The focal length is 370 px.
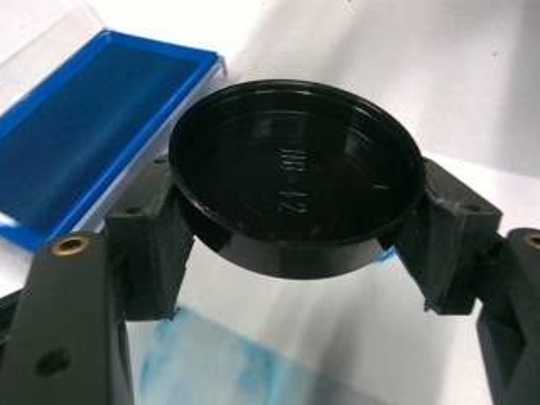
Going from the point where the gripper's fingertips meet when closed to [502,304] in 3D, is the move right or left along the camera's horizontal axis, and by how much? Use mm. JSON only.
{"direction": "right", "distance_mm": 35}

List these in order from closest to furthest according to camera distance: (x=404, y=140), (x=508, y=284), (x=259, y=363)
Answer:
(x=508, y=284)
(x=404, y=140)
(x=259, y=363)

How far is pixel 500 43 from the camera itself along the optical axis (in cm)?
20.3

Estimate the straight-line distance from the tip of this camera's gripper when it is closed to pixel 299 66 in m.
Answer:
0.13

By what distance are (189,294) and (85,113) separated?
112mm

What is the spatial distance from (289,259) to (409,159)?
0.04m

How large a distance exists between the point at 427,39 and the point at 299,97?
15.4cm

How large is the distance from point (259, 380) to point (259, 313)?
0.074 feet

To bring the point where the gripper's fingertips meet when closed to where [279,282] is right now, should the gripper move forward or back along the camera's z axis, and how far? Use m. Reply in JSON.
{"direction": "forward", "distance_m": 0.031}

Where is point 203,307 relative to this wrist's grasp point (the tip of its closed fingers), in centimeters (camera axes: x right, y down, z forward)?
(-2.9, 4.4, 2.9)

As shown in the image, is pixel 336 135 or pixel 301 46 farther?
pixel 301 46

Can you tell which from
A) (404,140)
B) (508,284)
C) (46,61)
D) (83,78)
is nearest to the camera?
(508,284)

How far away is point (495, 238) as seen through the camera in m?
0.07

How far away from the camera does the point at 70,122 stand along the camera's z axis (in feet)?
0.60

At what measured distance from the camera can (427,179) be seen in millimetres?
82

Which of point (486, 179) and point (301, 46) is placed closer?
point (486, 179)

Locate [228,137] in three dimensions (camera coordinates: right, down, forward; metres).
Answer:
(-0.011, -0.018, 0.101)

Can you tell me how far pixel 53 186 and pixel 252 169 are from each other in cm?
11.1

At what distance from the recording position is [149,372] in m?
0.13

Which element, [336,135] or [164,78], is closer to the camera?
[336,135]

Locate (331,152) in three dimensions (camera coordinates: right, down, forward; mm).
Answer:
(17, -13, 99)

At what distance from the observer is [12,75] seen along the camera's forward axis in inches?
9.39

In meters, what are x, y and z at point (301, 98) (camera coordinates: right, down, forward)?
(0.008, -0.028, 0.100)

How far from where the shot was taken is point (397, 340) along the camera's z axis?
12.3 centimetres

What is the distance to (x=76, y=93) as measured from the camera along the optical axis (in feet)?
0.64

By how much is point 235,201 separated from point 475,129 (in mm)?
136

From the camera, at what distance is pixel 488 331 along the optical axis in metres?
0.06
